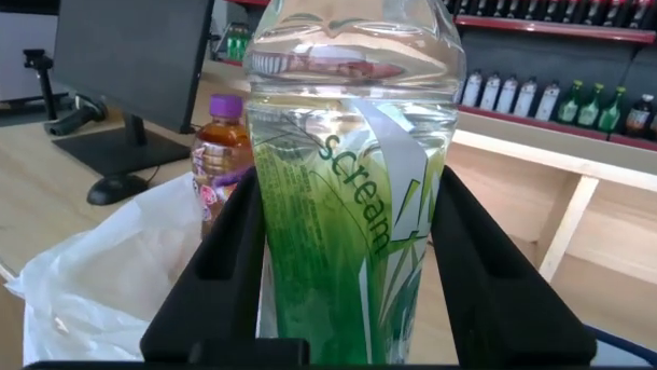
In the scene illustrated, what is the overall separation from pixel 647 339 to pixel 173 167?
75.0 cm

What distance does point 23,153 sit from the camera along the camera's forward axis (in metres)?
0.678

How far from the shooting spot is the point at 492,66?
194.7 centimetres

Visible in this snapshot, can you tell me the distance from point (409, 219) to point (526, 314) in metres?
0.035

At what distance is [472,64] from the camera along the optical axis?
1981 millimetres

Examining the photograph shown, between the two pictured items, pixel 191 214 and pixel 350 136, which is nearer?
pixel 350 136

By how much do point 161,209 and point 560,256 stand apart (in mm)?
490

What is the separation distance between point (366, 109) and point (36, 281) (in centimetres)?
33.7

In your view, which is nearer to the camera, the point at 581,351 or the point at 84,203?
the point at 581,351

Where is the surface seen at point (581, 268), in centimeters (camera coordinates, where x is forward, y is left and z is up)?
(51.8, -36.7, -12.1)

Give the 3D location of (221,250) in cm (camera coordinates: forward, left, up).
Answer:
(8.7, 2.7, -1.6)

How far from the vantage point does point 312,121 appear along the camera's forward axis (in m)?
0.083

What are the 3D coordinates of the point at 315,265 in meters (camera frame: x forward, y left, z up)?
(0.097, 0.004, -0.022)

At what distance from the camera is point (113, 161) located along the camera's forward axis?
0.659 m

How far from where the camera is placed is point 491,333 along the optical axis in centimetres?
7.1

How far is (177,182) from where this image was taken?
0.402 metres

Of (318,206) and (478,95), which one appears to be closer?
(318,206)

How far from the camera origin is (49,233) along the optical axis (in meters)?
0.464

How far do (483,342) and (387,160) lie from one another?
4.4cm

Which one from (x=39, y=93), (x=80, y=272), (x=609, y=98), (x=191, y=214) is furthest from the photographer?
(x=609, y=98)

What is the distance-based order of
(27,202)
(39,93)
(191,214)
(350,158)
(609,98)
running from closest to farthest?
1. (350,158)
2. (191,214)
3. (27,202)
4. (39,93)
5. (609,98)

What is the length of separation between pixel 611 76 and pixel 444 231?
2.132 m

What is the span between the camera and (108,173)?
2.039 feet
